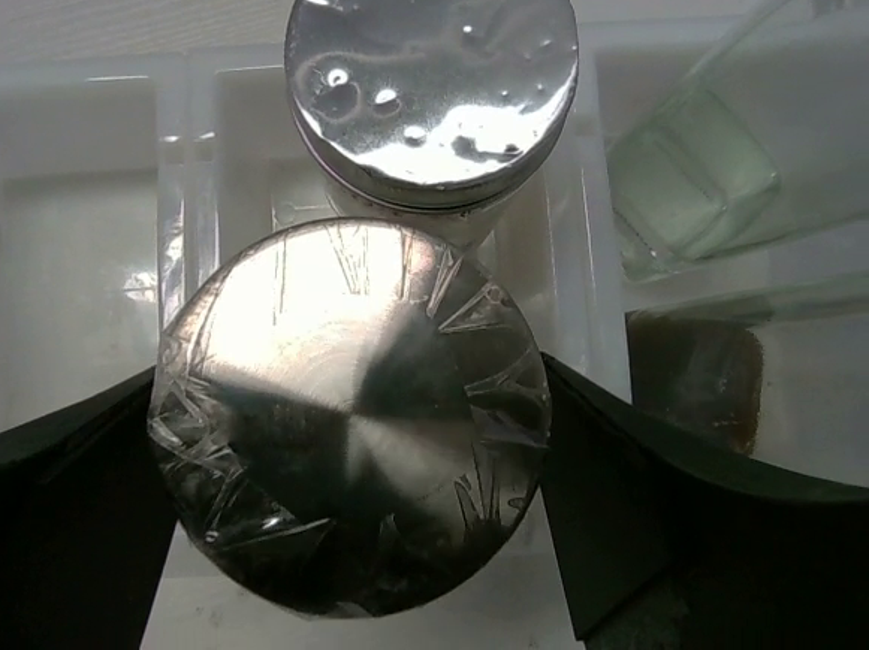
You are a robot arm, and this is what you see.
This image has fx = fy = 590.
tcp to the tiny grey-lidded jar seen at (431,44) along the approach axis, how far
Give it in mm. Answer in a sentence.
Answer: The tiny grey-lidded jar seen at (431,44) is 26 mm ahead.
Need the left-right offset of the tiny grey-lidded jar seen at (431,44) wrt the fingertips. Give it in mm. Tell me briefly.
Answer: Should be 14 mm to the right.
